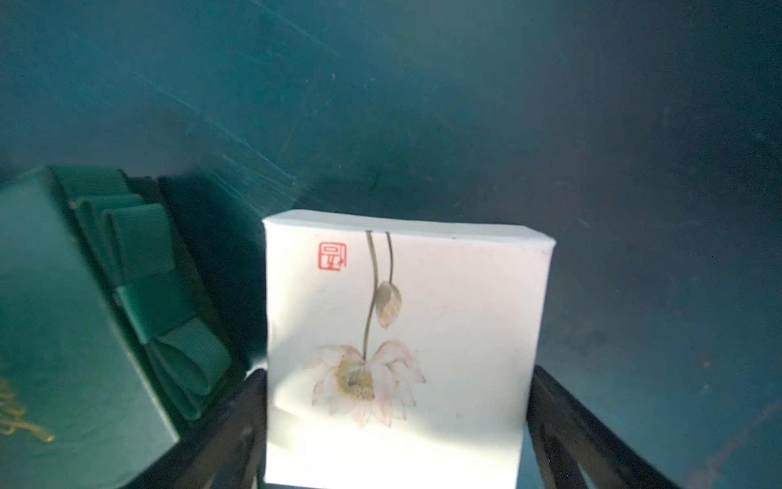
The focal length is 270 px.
### At what distance from the camera does the white box at (411, 418) appear? I need it in cm. Just the number.
8.2

